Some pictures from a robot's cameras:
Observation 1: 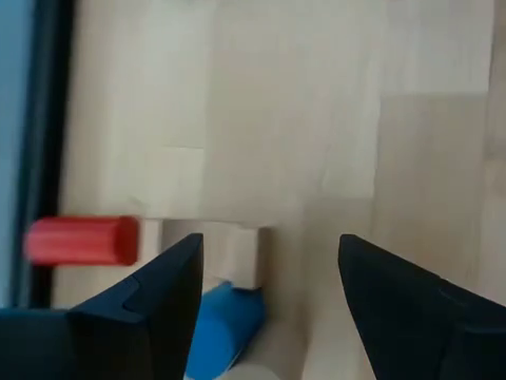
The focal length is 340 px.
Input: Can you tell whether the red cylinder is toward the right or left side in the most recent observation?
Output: Left
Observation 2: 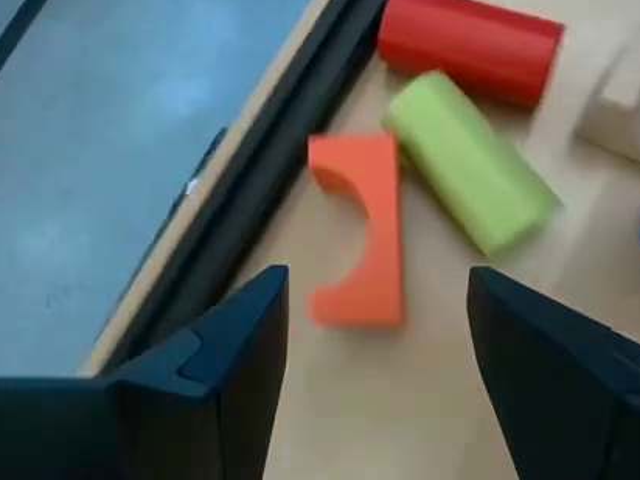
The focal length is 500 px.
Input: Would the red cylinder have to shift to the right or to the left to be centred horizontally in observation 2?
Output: Left
